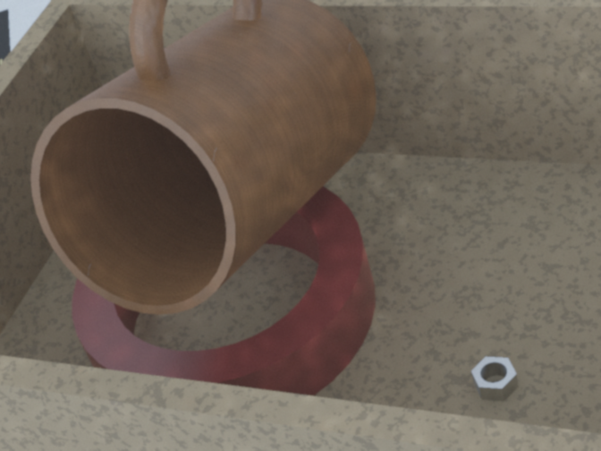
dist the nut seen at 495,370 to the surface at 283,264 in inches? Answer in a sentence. A straight line from the nut seen at 495,370 to the surface at 283,264 would be 4.0 in long.
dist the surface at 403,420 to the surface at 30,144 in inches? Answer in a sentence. A straight line from the surface at 403,420 to the surface at 30,144 would be 9.3 in long.
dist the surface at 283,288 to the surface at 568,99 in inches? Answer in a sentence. A straight line from the surface at 283,288 to the surface at 568,99 would be 5.0 in long.
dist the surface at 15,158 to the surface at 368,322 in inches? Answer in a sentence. A straight line from the surface at 15,158 to the surface at 368,322 would be 6.0 in long.
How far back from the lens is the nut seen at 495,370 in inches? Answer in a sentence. The nut seen at 495,370 lies at roughly 16.8 in from the camera.
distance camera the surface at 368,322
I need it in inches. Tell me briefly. The camera depth at the surface at 368,322 is 17.9 in.
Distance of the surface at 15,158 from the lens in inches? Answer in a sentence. Seen from the camera, the surface at 15,158 lies at a depth of 19.7 in.
